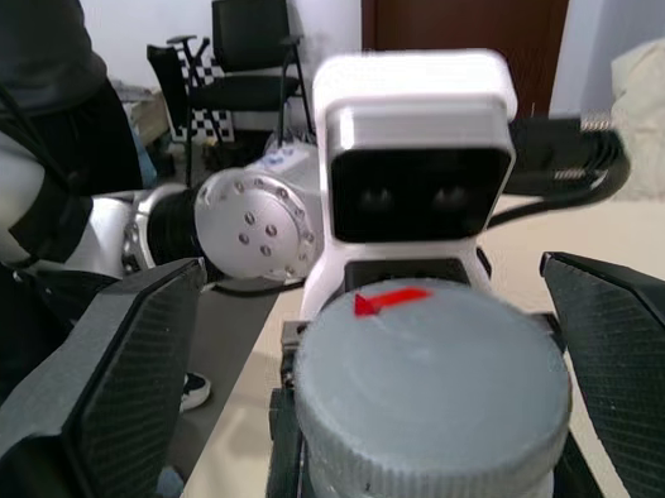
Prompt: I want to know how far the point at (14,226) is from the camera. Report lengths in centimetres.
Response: 25.6 cm

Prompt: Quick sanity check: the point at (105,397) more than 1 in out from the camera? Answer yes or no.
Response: Yes

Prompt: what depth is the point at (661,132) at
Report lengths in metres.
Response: 0.998 m

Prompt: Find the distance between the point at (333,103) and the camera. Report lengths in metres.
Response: 0.109 m

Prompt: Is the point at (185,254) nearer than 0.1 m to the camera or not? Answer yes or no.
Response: No

